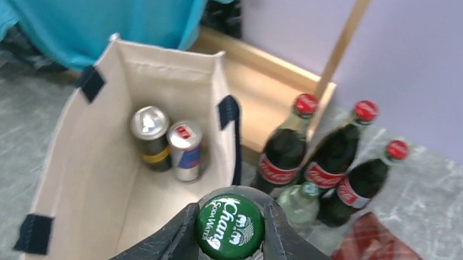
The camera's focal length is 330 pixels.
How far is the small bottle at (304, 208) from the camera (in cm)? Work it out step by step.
True size ≈ 6.2 cm
Opposite edges: (293, 186), (312, 222)
Apparent size = √((312 − 293)² + (222 − 186)²) = 41 px
Depth = focal length × true size ÷ apparent size = 330 × 6.2 ÷ 41 = 49.9 cm
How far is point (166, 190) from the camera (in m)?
0.611
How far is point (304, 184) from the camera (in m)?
0.464
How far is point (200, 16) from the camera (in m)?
0.612
